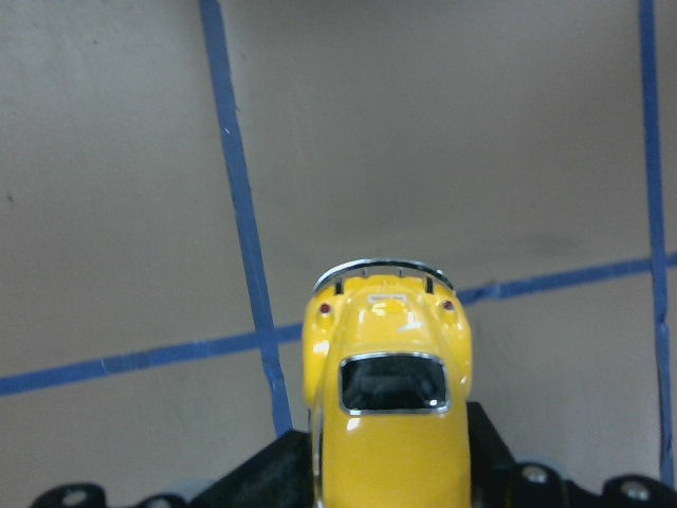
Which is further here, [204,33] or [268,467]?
[204,33]

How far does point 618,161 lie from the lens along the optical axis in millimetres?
283

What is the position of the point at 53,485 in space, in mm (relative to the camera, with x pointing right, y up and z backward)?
(-153, -123, -260)

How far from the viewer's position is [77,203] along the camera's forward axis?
0.800 ft

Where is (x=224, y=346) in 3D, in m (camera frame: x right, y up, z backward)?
(-0.062, -0.050, -0.264)

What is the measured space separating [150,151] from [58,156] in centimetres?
4.3

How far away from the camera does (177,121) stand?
9.67 inches

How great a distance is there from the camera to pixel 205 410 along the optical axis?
26.7 cm

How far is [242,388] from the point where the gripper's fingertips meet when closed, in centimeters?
12.7

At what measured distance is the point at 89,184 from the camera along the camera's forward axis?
0.244 meters

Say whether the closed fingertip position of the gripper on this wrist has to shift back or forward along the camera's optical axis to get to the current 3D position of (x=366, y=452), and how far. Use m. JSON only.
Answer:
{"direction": "back", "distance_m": 0.041}

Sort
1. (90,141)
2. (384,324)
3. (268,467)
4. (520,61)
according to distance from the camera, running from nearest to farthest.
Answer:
1. (268,467)
2. (384,324)
3. (90,141)
4. (520,61)

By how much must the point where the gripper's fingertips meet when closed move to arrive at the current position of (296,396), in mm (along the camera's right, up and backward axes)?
(-36, -21, -113)

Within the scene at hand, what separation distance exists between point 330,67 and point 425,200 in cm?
8.6

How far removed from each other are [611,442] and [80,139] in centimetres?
35.2

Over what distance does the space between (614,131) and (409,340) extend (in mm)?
221

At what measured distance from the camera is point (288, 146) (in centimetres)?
25.5

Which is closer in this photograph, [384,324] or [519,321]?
[384,324]

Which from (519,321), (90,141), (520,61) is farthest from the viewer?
(519,321)

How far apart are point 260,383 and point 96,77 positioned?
176 millimetres

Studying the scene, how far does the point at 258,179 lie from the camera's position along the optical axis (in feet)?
0.837

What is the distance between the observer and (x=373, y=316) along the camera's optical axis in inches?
5.56

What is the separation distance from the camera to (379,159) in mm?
263

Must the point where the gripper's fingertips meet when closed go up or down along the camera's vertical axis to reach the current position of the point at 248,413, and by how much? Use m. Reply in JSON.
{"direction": "down", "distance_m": 0.030}

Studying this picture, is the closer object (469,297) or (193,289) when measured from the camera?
(193,289)

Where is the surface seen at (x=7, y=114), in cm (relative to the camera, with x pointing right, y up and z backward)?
(-15.9, 6.7, -23.4)

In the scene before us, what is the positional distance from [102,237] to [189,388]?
0.299ft
